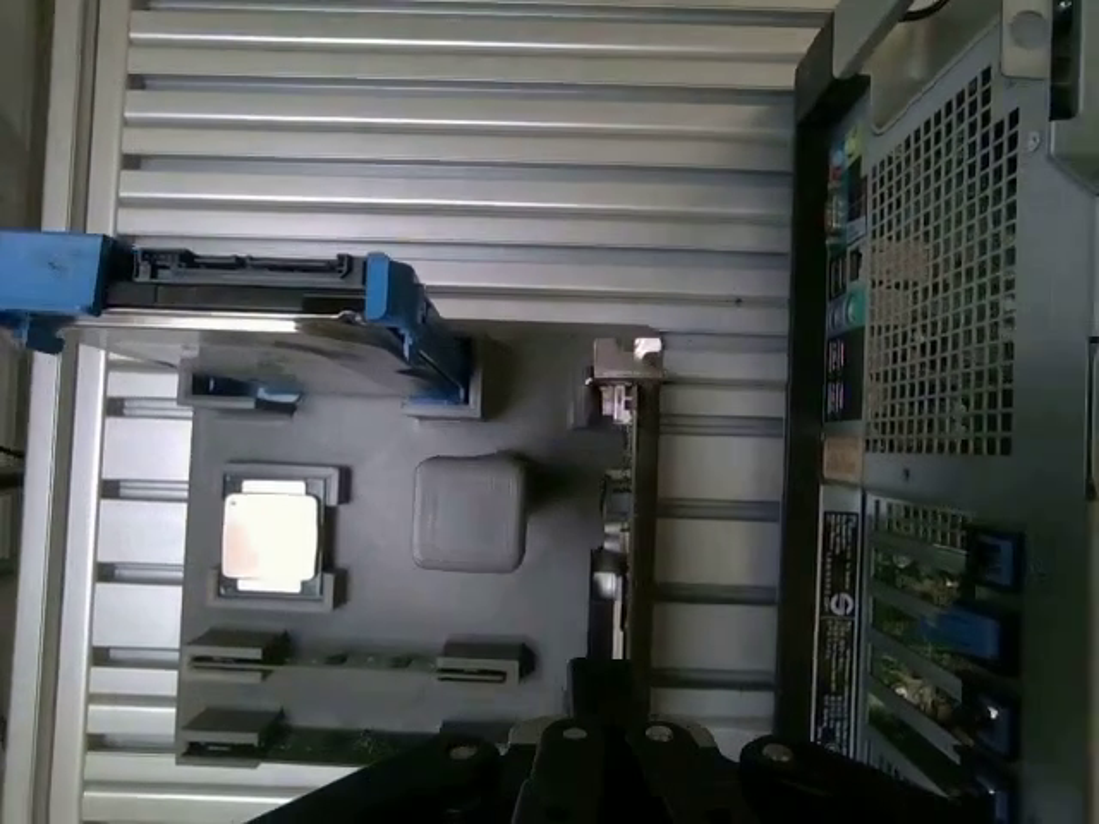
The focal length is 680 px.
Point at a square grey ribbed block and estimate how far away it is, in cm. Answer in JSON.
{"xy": [471, 498], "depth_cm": 17.3}
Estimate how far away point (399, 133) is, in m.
0.329
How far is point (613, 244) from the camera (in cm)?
32.5
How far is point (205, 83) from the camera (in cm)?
33.4
